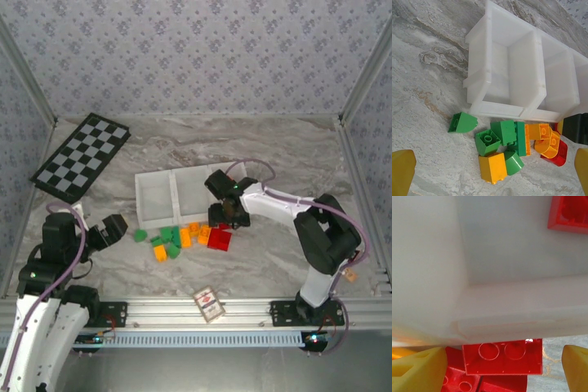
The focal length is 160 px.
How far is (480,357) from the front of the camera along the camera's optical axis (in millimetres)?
100

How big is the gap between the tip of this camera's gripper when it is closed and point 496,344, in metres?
0.008

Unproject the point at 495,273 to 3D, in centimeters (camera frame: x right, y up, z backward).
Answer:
(0.4, 1.3, -10.6)

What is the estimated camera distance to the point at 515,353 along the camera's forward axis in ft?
0.311

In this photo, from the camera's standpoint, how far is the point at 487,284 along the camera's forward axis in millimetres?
108

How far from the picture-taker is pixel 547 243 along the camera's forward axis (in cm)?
9.6

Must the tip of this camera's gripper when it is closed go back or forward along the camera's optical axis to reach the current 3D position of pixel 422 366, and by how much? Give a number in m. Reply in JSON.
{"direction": "back", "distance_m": 0.021}

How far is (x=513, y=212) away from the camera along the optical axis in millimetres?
94

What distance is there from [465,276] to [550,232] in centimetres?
6.0

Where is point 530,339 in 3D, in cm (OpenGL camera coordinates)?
(2.4, -2.7, -9.2)

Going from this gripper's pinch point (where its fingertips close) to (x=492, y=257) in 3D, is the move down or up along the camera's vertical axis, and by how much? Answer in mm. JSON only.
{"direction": "up", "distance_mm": 59}

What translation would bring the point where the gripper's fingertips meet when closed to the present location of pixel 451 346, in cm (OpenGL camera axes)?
(-3.7, -0.3, -2.6)

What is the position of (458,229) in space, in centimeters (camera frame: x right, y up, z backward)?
(-1.9, 4.0, -9.9)

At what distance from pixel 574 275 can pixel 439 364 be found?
9.6 cm

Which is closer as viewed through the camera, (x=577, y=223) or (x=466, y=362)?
(x=577, y=223)

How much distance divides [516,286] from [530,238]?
31 mm

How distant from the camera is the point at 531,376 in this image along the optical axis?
0.403 ft

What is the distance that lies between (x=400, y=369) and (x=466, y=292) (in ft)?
0.175

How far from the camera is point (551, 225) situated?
3.38 inches

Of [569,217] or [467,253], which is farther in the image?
[467,253]

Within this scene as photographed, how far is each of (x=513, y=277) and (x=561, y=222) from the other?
0.042m

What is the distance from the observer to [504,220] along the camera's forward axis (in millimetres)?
96

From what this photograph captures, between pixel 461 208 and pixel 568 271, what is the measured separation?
0.077 m

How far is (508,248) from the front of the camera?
0.329 ft

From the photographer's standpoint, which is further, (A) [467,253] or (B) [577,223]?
(A) [467,253]
